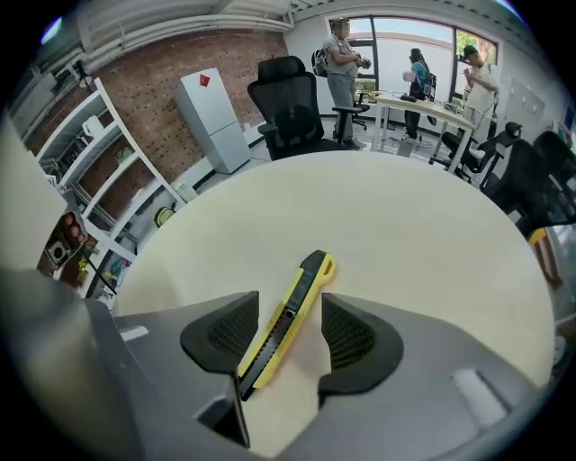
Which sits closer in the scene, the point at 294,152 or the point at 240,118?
the point at 294,152

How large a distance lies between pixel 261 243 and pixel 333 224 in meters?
0.106

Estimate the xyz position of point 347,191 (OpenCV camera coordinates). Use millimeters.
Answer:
(98, -62, 212)

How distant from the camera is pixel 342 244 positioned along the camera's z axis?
6.53 inches

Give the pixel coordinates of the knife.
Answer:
(291,310)

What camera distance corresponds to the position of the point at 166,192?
164.3cm

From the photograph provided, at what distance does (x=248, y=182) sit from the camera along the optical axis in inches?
11.45

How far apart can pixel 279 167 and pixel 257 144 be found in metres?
3.024

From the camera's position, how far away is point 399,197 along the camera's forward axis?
18.1 cm

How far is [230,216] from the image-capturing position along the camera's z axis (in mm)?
239

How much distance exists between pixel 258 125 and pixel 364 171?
3.409 m

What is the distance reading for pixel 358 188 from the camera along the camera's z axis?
21.0cm

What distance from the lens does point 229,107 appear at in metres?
1.483

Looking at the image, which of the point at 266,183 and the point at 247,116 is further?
the point at 247,116

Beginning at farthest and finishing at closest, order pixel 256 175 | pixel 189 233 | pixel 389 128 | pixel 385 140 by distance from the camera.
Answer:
1. pixel 389 128
2. pixel 385 140
3. pixel 256 175
4. pixel 189 233

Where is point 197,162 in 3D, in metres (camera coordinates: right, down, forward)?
(-1.640, -1.184, 2.023)

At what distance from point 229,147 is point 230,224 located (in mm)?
2190

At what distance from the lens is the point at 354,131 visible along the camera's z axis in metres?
2.100
